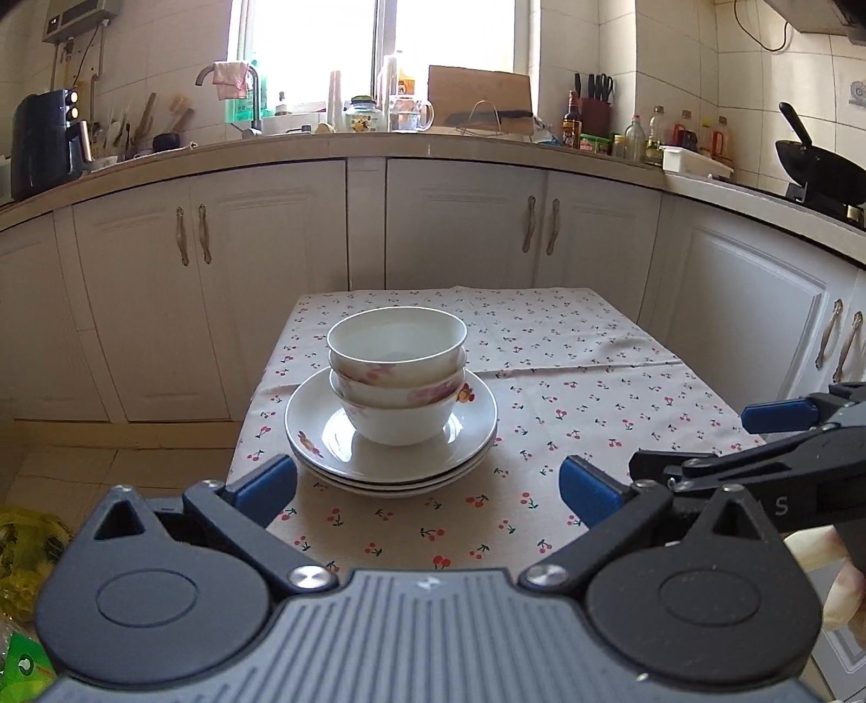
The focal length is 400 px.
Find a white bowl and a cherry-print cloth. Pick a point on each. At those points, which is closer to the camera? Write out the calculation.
White bowl: at (410, 425), depth ≈ 30.1 cm
Cherry-print cloth: at (575, 377), depth ≈ 47.2 cm
Comparison: 30.1 < 47.2
Answer: white bowl
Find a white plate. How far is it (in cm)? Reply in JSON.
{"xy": [320, 430], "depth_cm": 34.3}
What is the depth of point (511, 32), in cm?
112.8
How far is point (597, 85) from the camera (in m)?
1.110
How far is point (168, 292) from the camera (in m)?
0.844
